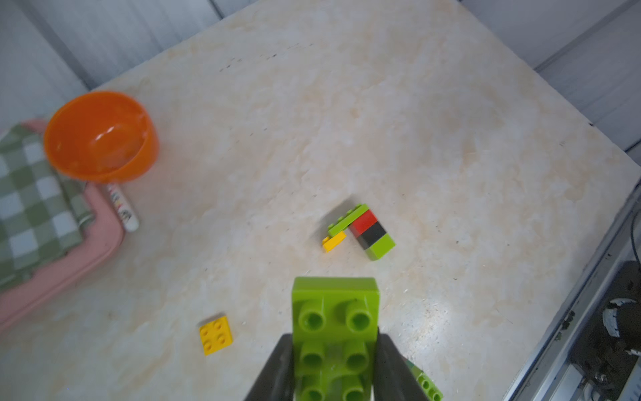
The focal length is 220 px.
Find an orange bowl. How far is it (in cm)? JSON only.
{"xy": [101, 137], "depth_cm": 30.1}
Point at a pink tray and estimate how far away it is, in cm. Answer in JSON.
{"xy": [81, 257], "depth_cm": 26.8}
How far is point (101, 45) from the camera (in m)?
0.324
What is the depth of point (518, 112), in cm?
41.7
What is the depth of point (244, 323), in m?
0.279
